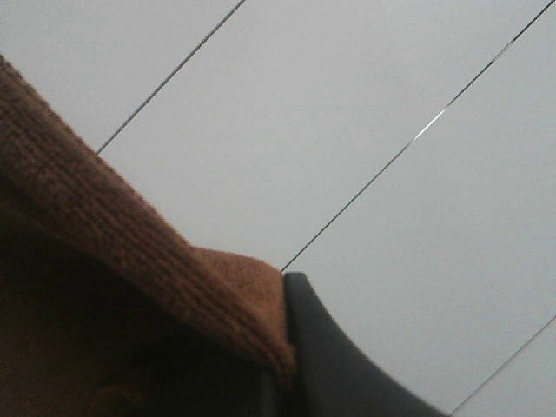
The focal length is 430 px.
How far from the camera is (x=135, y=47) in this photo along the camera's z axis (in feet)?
2.51

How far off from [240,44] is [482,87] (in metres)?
0.41

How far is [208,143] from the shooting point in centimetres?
76.0

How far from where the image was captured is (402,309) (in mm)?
811

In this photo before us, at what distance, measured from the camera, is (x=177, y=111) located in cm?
76.0

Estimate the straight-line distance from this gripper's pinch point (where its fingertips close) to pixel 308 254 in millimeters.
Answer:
673

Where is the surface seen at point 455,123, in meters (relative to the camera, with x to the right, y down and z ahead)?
(0.302, -0.119, 0.744)

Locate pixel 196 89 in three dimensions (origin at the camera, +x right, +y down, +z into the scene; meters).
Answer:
(-0.141, -0.180, 0.756)

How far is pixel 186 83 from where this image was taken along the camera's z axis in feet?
2.49

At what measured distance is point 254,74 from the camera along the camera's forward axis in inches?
29.43

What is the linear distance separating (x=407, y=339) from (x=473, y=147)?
37.3 cm

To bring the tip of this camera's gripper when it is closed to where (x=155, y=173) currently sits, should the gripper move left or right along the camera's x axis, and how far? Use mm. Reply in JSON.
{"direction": "left", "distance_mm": 216}

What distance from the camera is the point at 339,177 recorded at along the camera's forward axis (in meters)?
0.76

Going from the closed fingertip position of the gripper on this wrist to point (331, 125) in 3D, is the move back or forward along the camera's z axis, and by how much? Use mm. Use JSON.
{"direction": "forward", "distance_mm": 629}

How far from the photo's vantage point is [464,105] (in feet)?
2.43

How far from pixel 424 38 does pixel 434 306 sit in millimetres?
476

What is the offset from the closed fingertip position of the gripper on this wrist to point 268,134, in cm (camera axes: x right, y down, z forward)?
(-1.8, -13.4, 63.2)

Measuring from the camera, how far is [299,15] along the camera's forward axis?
73.7 centimetres

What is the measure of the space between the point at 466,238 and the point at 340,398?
0.79m

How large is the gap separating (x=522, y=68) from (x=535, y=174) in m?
0.18

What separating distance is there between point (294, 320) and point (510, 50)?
78.7cm

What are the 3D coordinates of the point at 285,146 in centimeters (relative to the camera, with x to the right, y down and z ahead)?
(1.3, -8.2, 75.3)
